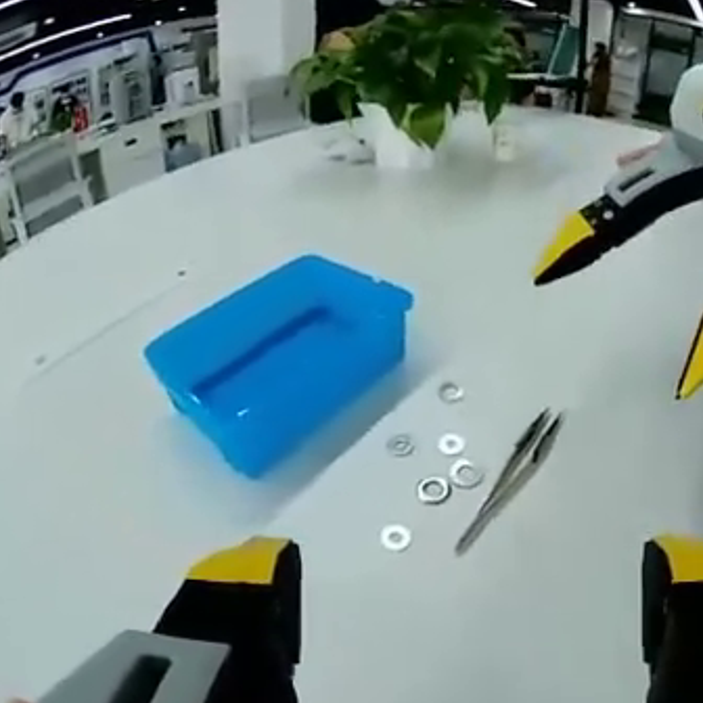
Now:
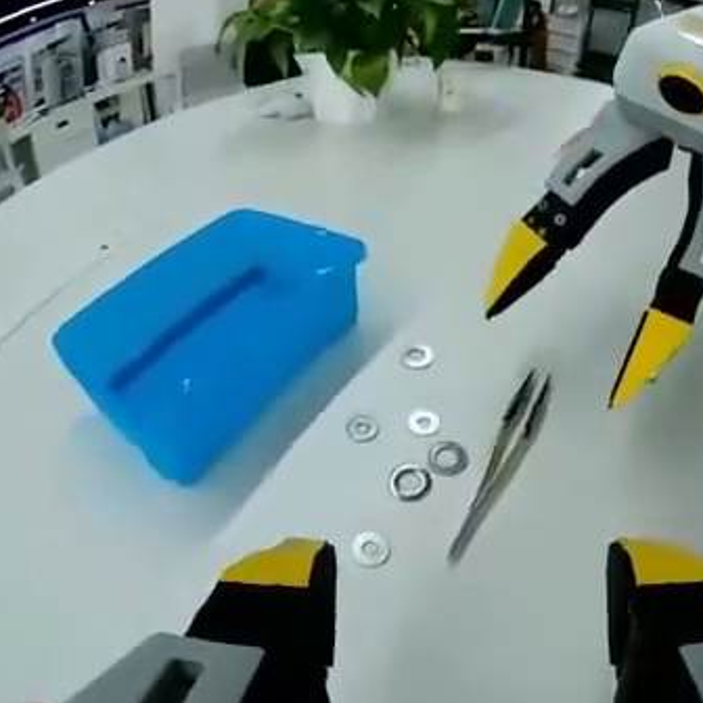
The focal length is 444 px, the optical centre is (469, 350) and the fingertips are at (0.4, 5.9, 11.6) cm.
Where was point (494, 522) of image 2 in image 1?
[498, 526]
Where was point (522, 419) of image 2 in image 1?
[531, 447]
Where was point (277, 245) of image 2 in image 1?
[339, 290]
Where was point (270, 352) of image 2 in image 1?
[330, 380]
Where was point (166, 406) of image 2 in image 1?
[240, 415]
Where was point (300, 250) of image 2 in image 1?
[358, 295]
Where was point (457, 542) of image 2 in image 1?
[465, 540]
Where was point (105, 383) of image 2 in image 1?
[187, 391]
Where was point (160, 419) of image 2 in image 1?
[235, 425]
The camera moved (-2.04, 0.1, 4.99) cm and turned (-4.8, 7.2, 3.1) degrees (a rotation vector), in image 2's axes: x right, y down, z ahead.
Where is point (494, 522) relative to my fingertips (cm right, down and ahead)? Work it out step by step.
In image 1: (498, 526)
Lens distortion: small
With the camera's turn undone = (498, 526) rotated by (4.8, -7.2, -3.1) degrees = (450, 484)
Parallax in x = 450 - 494 = -44 px
Pixels from centre = 450 - 469 = -19 px
Depth = (focal length * move right - pixels from centre * move ahead) / parallax = (444 * (-2.04) - (-19) * 4.99) / (-44) = (-905.76 - (-94.81)) / (-44) = -810.95 / (-44) = 18.4 cm
Right of the camera ≈ 1.1 cm
Down from the camera ≈ 7.5 cm
From the fingertips = (right, down, depth) - fingertips = (1.1, 7.5, 18.4) - (0.4, 5.9, 11.6) = (0.7, 1.6, 6.8) cm
Is that point where the fingertips would close? no
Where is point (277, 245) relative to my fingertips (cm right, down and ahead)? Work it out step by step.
In image 1: (339, 290)
Lens distortion: too large to triangulate
Depth ≈ 28.2 cm
Right of the camera ≈ -13.4 cm
Down from the camera ≈ -7.3 cm
From the fingertips = (right, down, depth) - fingertips = (-13.4, -7.3, 28.2) - (0.4, 5.9, 11.6) = (-13.8, -13.2, 16.6) cm
Is that point where the fingertips would close? no
